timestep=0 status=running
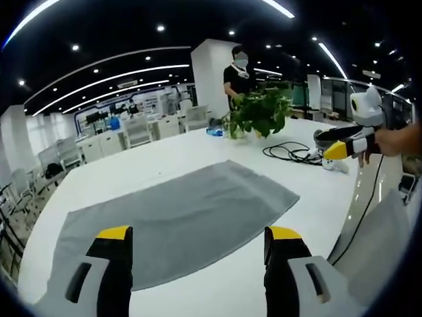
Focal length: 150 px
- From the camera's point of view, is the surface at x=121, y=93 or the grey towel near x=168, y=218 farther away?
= surface at x=121, y=93
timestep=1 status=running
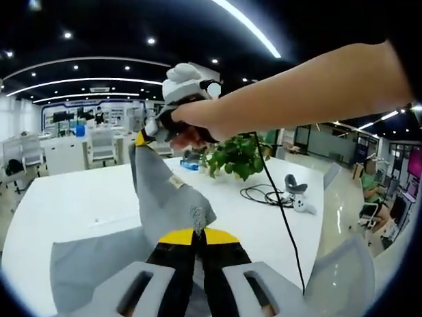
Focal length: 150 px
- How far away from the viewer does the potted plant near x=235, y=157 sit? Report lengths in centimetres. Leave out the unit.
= 78.3
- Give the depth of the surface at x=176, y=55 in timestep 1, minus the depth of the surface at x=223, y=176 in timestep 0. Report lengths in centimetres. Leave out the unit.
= 247.0
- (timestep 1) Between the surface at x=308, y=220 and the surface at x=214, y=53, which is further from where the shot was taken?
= surface at x=214, y=53
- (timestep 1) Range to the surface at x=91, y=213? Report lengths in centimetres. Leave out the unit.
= 38.1
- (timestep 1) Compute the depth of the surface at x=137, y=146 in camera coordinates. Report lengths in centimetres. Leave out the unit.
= 28.9
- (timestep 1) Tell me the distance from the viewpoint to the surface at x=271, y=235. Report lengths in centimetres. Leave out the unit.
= 42.8
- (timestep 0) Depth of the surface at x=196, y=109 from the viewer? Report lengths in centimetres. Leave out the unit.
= 287.5
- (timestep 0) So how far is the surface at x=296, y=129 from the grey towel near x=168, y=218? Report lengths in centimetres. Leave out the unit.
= 112.9
